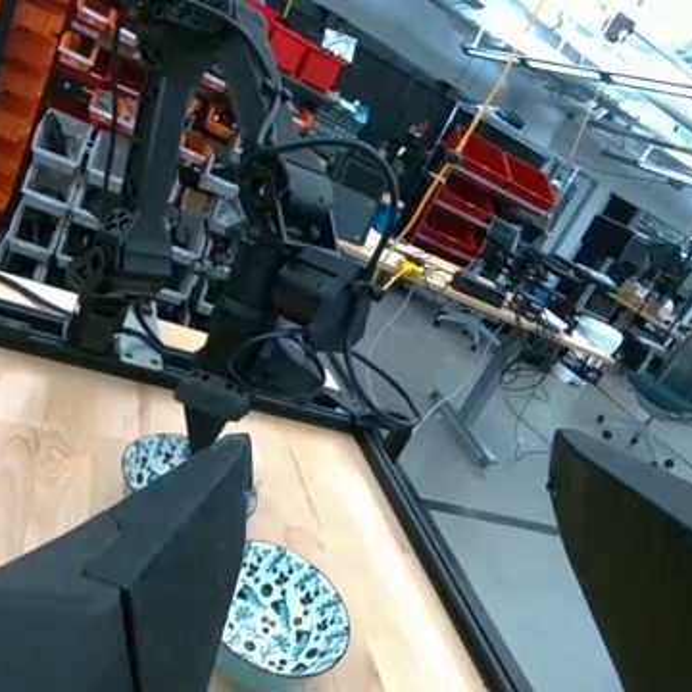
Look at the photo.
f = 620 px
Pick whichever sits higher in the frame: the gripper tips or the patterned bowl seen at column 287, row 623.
The gripper tips are higher in the frame.

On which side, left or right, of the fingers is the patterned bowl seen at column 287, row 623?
I'd say left.

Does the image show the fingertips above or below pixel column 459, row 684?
In the image, the fingertips are above pixel column 459, row 684.

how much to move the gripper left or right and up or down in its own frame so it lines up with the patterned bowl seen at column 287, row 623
You'd move 1.9in to the left and 12.5in down.

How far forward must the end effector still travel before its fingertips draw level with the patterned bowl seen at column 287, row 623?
11.2in along the approach axis.

